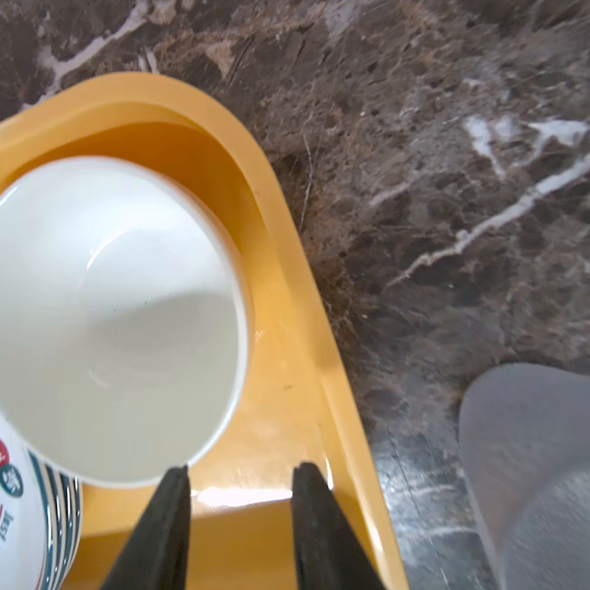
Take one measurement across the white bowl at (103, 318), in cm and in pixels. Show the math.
True span: about 11.4 cm
Opposite edges: (105, 158), (105, 486)
Apparent span = 486 - 158 = 328 px
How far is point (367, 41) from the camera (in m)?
0.164
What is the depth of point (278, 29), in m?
0.171
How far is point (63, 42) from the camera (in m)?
0.195
